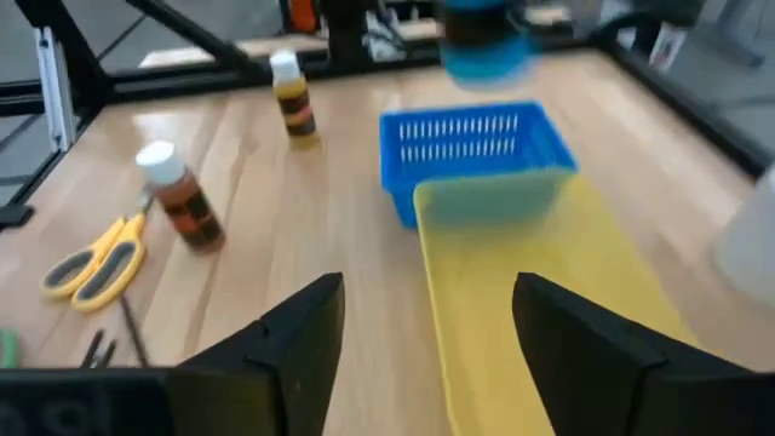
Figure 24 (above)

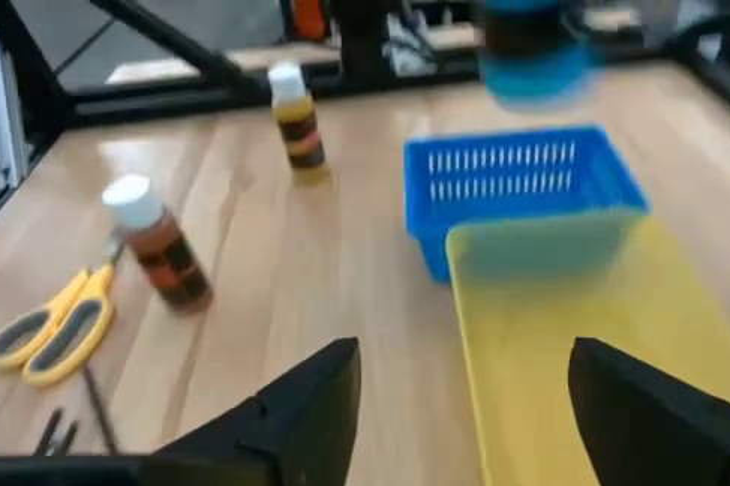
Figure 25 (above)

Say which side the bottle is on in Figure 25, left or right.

Left

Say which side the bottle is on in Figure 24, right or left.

Left

